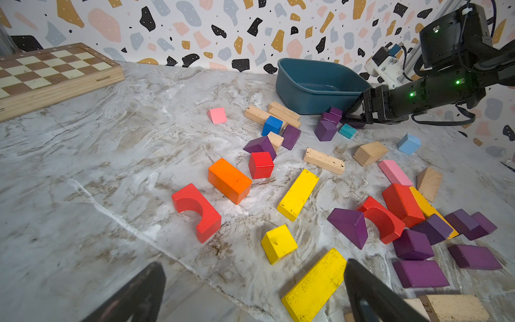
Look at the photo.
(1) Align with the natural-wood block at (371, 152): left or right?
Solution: Confirmed: right.
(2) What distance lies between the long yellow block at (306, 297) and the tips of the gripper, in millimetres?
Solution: 126 millimetres from the fingertips.
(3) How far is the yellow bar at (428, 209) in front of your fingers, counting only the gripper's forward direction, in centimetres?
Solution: The yellow bar at (428, 209) is 17.5 centimetres ahead.
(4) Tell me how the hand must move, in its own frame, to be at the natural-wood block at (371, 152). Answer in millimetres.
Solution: It's 223 millimetres to the right, 46 millimetres down and 256 millimetres forward in the gripper's frame.
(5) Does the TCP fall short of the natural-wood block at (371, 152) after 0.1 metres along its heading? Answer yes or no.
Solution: yes
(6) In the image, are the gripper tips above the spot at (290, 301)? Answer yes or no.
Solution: Yes.
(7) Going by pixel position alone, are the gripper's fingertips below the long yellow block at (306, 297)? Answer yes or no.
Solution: No.
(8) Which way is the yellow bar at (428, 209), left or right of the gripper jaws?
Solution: I'd say right.
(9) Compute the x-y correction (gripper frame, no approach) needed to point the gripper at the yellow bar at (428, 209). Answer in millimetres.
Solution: To center the yellow bar at (428, 209) on the tool axis, the gripper moves 289 millimetres to the right and 107 millimetres down.
